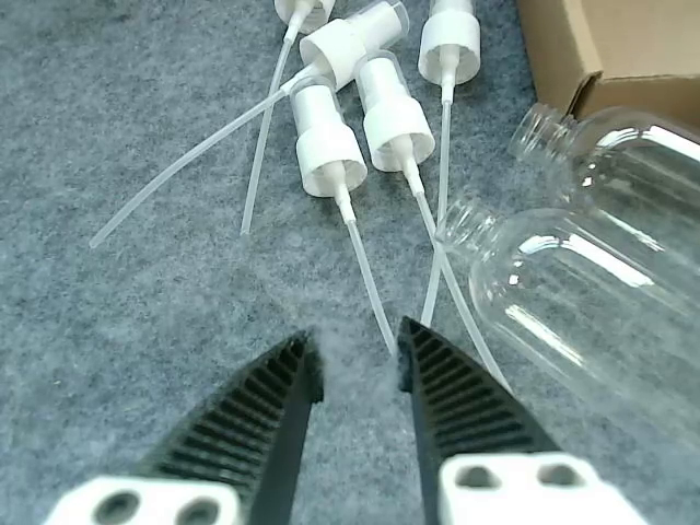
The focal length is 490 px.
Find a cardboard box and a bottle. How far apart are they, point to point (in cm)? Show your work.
Cardboard box: pixel (588, 65), depth ≈ 14.1 cm
Bottle: pixel (580, 305), depth ≈ 15.6 cm
Offset across the image ≈ 7.0 cm
Depth offset = 15.6 - 14.1 = 1.5 cm
Distance = sqrt(offset across the image^2 + depth offset^2) = sqrt(7.0^2 + 1.5^2) = 7.2 cm
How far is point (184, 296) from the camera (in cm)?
17.1
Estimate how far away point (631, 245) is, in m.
0.160
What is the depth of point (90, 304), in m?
0.174
